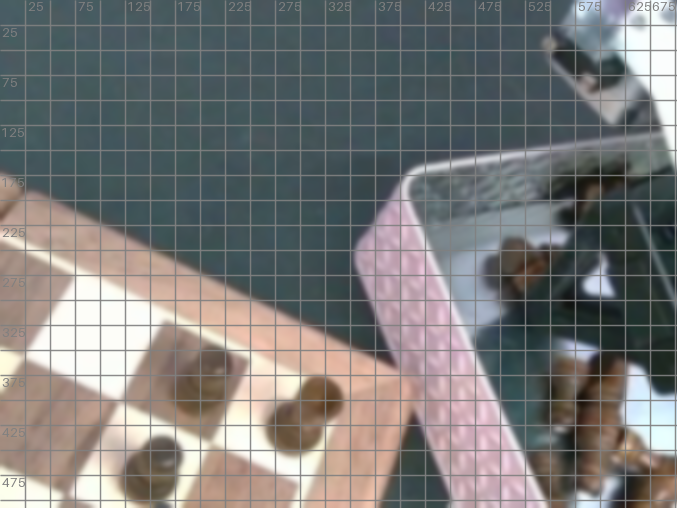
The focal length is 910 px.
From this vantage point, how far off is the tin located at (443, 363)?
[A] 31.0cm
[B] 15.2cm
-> [A] 31.0cm
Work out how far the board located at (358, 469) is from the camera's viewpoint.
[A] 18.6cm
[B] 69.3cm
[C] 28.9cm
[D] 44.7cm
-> [C] 28.9cm
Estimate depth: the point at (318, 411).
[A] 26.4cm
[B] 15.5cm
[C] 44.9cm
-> [A] 26.4cm
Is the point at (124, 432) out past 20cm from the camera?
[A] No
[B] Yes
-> [B] Yes
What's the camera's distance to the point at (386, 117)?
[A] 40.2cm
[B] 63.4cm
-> [A] 40.2cm
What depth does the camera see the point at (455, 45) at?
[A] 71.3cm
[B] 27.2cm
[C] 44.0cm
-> [C] 44.0cm
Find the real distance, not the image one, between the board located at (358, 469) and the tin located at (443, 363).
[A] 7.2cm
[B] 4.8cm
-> [B] 4.8cm
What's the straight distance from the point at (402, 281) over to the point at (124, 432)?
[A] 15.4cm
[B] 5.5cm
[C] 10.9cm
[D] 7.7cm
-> [C] 10.9cm
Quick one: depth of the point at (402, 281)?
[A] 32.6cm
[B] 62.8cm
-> [A] 32.6cm
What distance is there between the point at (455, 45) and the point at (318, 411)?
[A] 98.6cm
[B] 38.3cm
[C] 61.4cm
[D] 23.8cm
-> [D] 23.8cm
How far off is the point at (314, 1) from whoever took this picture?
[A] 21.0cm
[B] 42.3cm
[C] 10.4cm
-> [B] 42.3cm
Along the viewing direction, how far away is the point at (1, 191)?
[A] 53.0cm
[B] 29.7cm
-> [B] 29.7cm
